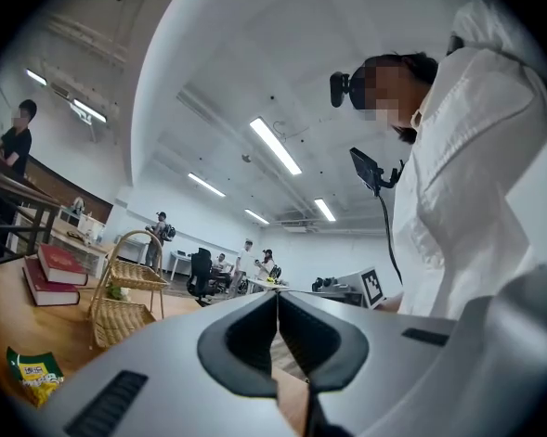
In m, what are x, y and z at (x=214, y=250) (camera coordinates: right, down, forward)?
(-2.335, 1.250, 5.269)

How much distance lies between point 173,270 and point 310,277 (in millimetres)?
4480

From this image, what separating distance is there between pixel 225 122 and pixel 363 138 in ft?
9.167

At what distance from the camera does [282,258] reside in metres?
5.630

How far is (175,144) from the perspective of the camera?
10.594ft

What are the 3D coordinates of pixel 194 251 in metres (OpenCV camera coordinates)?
(-2.892, 1.208, 4.657)

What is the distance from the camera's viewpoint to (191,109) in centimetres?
210.3

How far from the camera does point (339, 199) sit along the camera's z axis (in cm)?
447.8

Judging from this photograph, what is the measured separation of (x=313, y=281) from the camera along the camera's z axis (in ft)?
14.922

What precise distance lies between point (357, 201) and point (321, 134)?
111.42 inches

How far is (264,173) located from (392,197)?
395.5 centimetres

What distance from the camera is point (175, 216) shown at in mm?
4216

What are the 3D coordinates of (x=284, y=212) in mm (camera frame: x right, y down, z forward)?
(477, -241, 5970)

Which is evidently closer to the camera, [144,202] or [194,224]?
[144,202]

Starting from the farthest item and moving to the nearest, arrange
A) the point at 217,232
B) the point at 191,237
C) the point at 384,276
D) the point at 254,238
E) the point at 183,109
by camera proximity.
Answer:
the point at 254,238 > the point at 217,232 > the point at 191,237 > the point at 384,276 > the point at 183,109

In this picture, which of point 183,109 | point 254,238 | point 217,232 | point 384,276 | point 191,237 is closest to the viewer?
point 183,109

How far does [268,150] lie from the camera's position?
322.2 centimetres

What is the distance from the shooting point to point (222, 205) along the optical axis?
5671mm

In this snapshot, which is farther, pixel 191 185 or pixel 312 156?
pixel 191 185

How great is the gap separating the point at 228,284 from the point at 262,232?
3.036 meters

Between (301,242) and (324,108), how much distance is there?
4.552m

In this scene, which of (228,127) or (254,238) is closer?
(228,127)

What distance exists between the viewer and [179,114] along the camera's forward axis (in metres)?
2.380
